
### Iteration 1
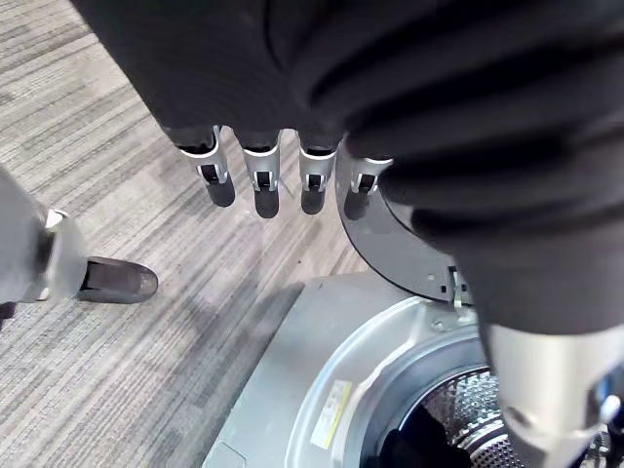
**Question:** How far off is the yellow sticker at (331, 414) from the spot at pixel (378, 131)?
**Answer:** 39.0cm


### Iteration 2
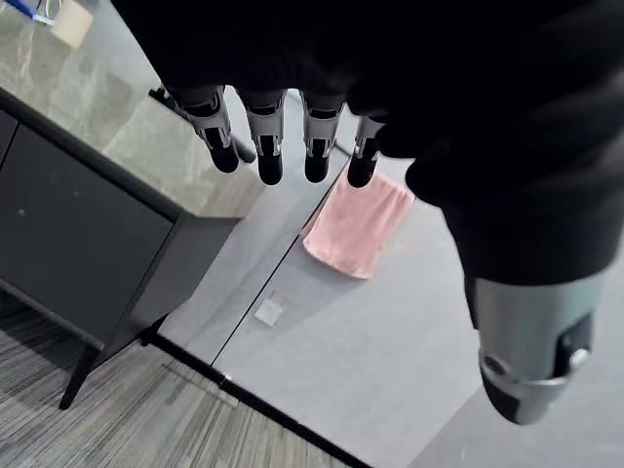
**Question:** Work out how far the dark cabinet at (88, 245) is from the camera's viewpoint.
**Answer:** 55.0cm

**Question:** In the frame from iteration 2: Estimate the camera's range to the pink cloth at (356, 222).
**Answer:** 95.9cm

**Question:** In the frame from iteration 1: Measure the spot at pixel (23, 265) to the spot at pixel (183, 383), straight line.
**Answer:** 34.9cm

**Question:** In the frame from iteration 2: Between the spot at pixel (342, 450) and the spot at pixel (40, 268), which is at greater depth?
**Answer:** the spot at pixel (342, 450)

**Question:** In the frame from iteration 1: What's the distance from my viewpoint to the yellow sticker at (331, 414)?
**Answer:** 37.2cm

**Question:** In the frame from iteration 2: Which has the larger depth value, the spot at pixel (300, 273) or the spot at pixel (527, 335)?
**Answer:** the spot at pixel (300, 273)

